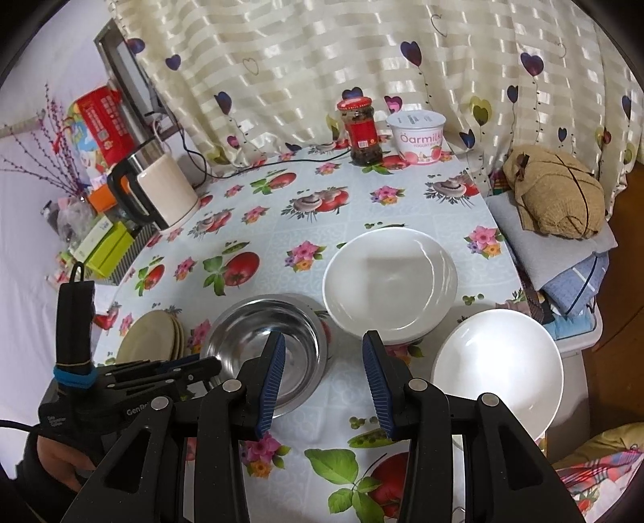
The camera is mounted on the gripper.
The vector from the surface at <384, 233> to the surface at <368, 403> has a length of 15.8 centimeters.
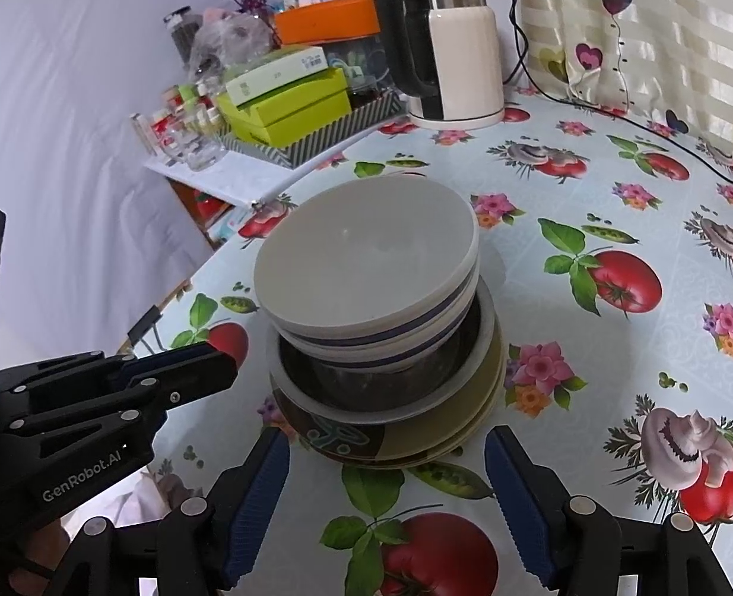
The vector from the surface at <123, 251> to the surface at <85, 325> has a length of 27.3 centimeters.
